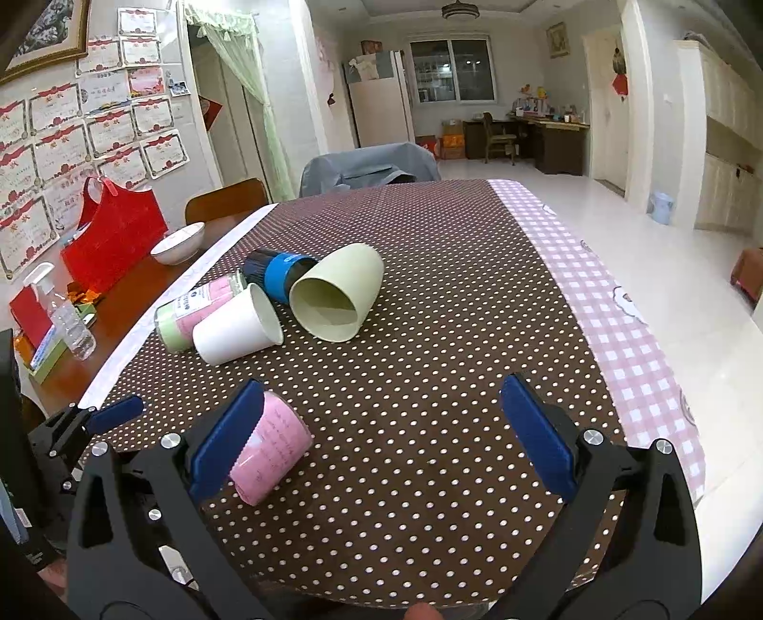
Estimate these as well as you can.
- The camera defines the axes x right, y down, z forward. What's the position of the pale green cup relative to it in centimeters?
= (-5.7, 0.4, 33.5)
